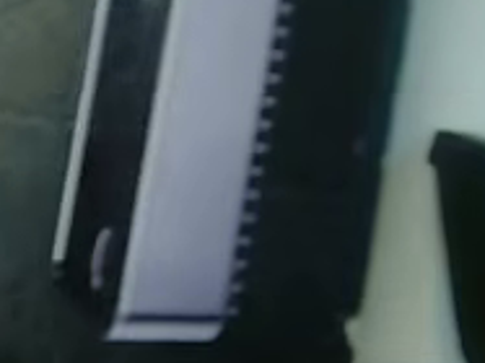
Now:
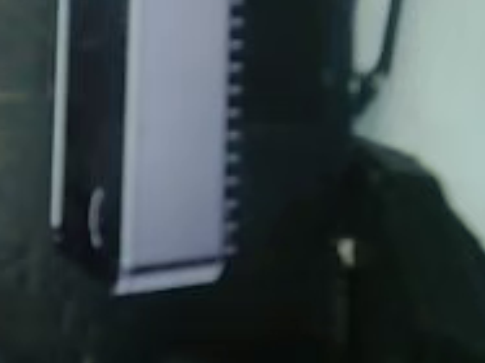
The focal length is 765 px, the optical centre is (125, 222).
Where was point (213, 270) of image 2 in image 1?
moved
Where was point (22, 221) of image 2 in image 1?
moved
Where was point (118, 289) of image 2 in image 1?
moved
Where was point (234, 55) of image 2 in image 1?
moved
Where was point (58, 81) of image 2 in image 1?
moved
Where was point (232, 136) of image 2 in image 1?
moved
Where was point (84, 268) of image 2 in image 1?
moved
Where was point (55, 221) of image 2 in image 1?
moved
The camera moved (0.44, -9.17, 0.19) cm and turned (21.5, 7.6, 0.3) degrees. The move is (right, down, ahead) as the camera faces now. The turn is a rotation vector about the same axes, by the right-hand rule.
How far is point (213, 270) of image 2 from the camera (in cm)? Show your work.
In image 1: it moved, so can't triangulate
Estimated depth ≈ 9.6 cm
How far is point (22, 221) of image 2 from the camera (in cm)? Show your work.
In image 1: it moved, so can't triangulate
Estimated depth ≈ 9.8 cm
